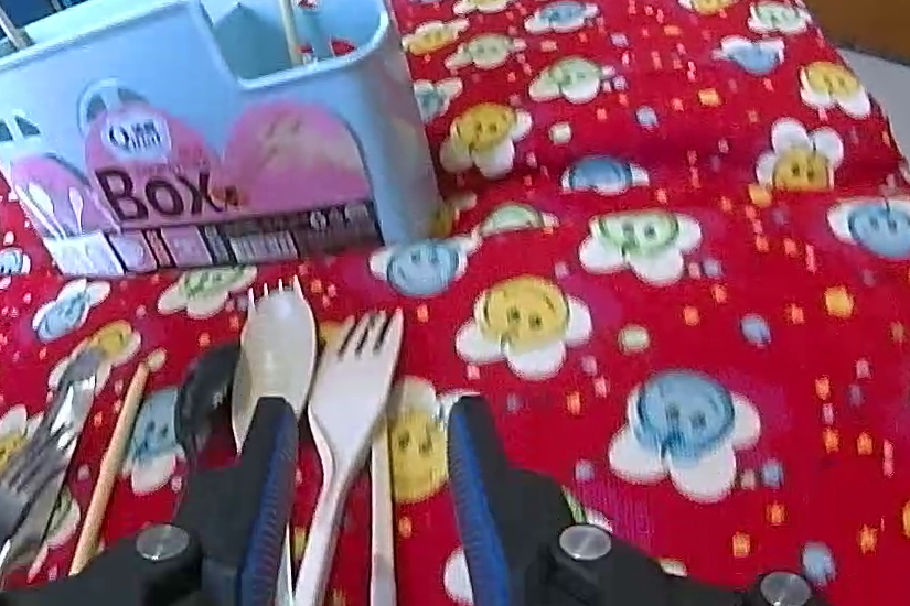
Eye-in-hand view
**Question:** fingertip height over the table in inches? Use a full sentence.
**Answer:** To bring its tips level with the table, the hand must descend 1.9 inches.

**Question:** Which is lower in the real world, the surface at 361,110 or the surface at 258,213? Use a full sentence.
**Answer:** Of the surface at 361,110 and the surface at 258,213, the surface at 258,213 is lower.

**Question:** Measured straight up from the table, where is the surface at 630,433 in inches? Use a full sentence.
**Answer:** Measured up from the table, the surface at 630,433 is at 0.0 inches.

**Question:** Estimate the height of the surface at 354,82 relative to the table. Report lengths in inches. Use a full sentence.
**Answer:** Relative to the table, the height of the surface at 354,82 is 2.4 inches.

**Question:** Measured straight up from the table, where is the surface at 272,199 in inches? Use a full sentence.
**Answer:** Relative to the table, the height of the surface at 272,199 is 0.9 inches.

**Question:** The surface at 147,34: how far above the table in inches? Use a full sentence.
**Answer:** The surface at 147,34 is 3.8 inches above the table.

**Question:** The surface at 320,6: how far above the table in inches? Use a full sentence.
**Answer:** The surface at 320,6 is 2.7 inches above the table.

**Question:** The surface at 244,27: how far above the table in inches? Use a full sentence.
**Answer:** The surface at 244,27 is 2.8 inches above the table.

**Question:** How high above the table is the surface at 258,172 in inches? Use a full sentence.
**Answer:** Measured up from the table, the surface at 258,172 is at 1.4 inches.

